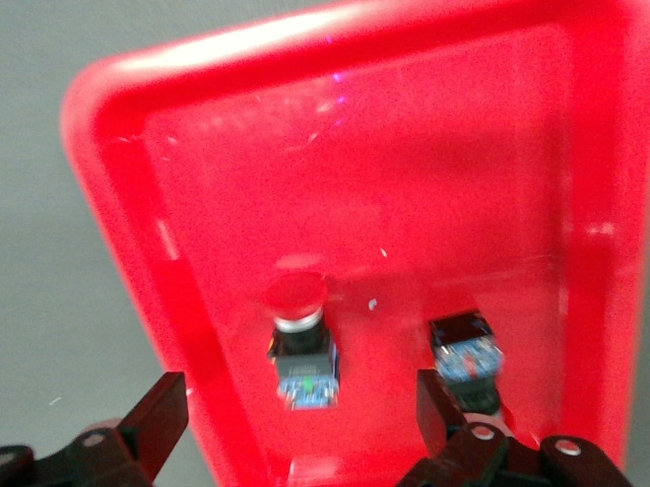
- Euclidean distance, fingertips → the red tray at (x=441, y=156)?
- 13.7 centimeters.
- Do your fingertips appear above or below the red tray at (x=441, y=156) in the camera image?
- Below.
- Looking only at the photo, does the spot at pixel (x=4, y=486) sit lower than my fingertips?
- Yes.
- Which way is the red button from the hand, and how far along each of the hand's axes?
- Left 0.9 centimeters, up 2.7 centimeters and forward 7.7 centimeters.
